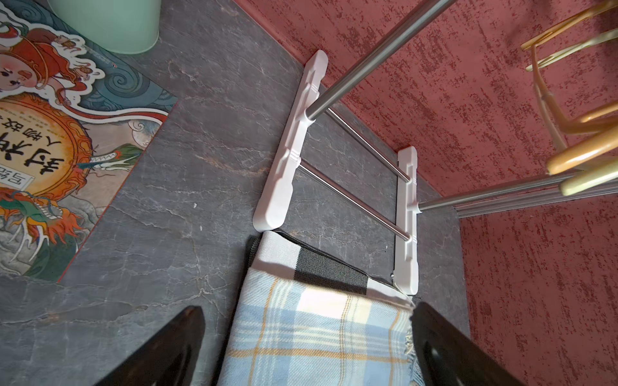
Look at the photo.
- Sideways, where's the cloth at (310, 334) compared to the fingertips (inches)?
= right: 0.2
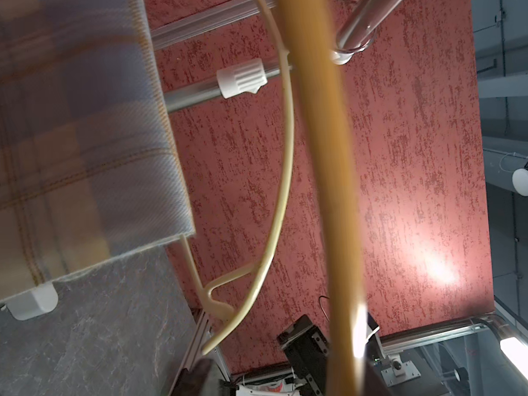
- Sideways, where's the cloth at (35, 173) compared to the fingertips (inches)?
= left: 7.7
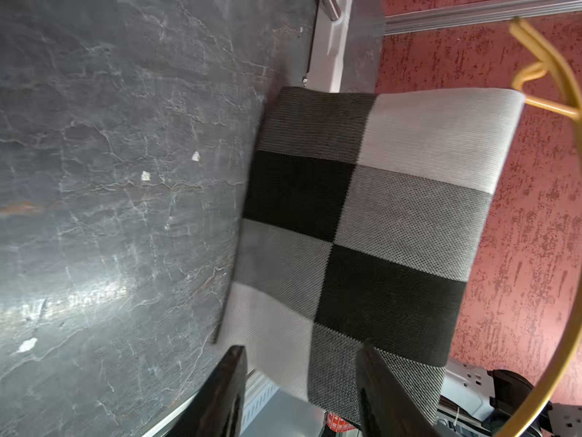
- Sideways, where's the cloth at (374, 173) compared to the fingertips (inches)?
= right: 2.7
